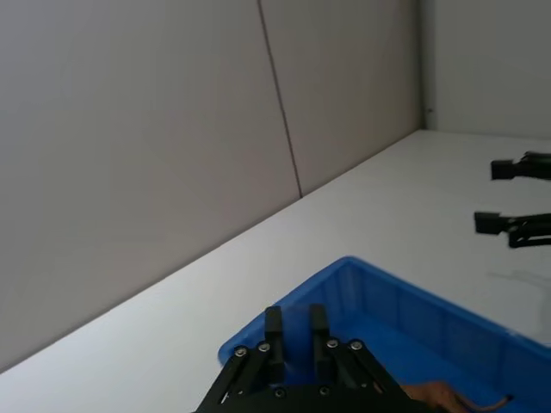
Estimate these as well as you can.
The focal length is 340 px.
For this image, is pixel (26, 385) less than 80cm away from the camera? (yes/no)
Yes

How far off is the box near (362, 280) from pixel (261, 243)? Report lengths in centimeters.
23.4cm

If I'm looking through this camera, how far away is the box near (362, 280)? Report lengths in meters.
0.362m

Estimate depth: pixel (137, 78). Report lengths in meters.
0.451m

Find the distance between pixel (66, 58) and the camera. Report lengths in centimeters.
39.9cm

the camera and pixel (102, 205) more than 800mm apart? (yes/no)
No

